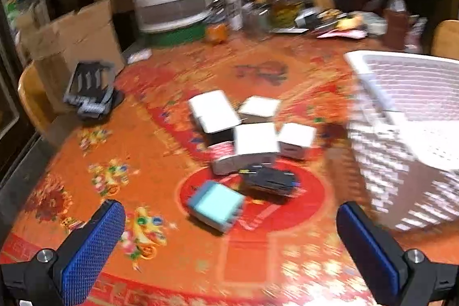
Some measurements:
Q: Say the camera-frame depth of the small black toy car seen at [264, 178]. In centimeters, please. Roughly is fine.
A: Approximately 28 cm.
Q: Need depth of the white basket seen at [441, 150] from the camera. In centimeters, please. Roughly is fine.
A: I'd estimate 28 cm.
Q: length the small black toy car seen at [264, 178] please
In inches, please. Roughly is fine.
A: Around 3 in, longest side.
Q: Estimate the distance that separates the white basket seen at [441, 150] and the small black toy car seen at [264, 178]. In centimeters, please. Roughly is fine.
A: I'd say 29 cm.
